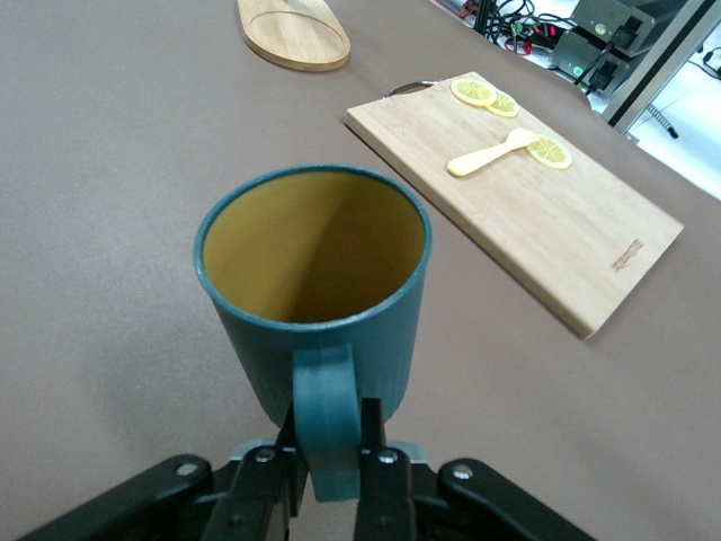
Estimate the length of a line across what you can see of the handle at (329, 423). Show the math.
True size ~ 1.8 cm
Edges: (296, 427), (359, 421)
Size in pixels = sqrt((359 - 296)**2 + (427 - 421)**2) = 63 px
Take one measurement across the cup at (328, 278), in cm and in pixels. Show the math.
True size ~ 11.3 cm
Edges: (276, 171), (394, 412)
Size in pixels = sqrt((394 - 276)**2 + (412 - 171)**2) = 268 px
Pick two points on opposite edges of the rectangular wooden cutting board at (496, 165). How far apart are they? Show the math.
True size ~ 31.9 cm
Edges: (412, 94), (635, 284)
Size in pixels = sqrt((635 - 412)**2 + (284 - 94)**2) = 293 px
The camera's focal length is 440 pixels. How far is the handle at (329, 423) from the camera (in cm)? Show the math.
Depth = focal length * true size / size in pixels = 440 * 1.8 / 63 = 12.6 cm
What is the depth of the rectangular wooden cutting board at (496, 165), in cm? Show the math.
Depth = focal length * true size / size in pixels = 440 * 31.9 / 293 = 47.9 cm
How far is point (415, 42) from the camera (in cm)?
64.5
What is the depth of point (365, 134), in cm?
46.2
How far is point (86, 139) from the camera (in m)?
0.38
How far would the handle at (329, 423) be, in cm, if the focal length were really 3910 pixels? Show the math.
Depth = focal length * true size / size in pixels = 3910 * 1.8 / 63 = 111.7 cm
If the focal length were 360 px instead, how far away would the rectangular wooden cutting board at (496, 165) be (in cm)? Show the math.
Depth = focal length * true size / size in pixels = 360 * 31.9 / 293 = 39.2 cm
